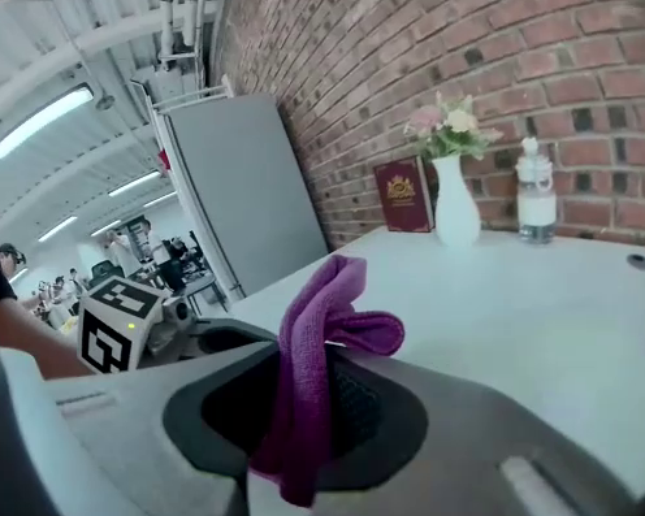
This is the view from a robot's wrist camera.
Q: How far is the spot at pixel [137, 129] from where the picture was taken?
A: about 1.846 m
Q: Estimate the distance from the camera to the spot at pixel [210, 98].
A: about 1.022 m
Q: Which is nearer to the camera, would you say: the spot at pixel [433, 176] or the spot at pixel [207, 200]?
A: the spot at pixel [433, 176]
